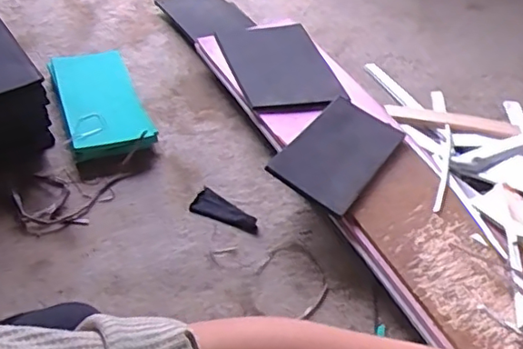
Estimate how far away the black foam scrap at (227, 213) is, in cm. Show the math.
Endpoints: (189, 204), (258, 229)
True size ≈ 13.0 cm
Apparent size = √((258 - 189)² + (229 - 204)²) = 73 px
Focal length ≈ 570 px
Depth = focal length × true size / apparent size = 570 × 13.0 / 73 = 101.5 cm
